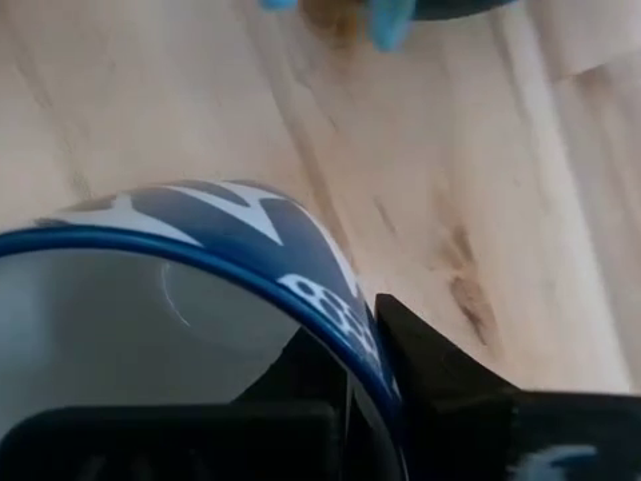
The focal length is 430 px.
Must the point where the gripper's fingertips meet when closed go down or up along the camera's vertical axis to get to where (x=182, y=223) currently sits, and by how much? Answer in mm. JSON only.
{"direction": "up", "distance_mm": 21}

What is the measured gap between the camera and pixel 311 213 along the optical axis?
0.554 feet

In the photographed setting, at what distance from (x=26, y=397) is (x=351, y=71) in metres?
0.14

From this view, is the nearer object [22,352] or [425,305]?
[22,352]

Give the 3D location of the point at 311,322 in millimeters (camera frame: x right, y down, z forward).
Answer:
(-1, 12, 63)

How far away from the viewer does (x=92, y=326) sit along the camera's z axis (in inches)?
4.70

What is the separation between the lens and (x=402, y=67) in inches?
6.19

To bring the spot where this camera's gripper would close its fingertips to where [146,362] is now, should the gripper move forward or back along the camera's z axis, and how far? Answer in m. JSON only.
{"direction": "forward", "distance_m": 0.021}

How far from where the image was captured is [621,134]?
159mm

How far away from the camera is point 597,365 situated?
178 mm

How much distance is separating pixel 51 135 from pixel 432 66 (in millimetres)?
147

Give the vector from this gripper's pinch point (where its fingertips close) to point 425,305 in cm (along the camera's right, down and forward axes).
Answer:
(3.3, 0.7, 6.6)

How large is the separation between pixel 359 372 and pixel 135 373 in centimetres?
8.8

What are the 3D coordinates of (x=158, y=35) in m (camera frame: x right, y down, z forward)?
(-0.060, -0.075, 0.158)

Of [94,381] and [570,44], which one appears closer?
[94,381]

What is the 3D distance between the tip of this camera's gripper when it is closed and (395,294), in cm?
6.9

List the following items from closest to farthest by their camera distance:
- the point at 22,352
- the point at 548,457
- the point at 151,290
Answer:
the point at 548,457 → the point at 22,352 → the point at 151,290

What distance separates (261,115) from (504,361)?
0.457ft

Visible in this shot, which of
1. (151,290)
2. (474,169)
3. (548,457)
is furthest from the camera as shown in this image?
(474,169)

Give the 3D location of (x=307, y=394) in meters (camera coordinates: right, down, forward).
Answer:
(-0.002, 0.022, 0.060)

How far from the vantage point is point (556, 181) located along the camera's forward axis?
16.4 centimetres

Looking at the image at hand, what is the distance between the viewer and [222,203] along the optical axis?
0.09 meters

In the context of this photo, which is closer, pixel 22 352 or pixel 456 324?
pixel 22 352

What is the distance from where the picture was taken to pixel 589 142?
0.16 meters

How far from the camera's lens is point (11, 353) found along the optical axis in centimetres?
9.6

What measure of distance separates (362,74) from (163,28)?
75 millimetres

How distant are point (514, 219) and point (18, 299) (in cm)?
16.1
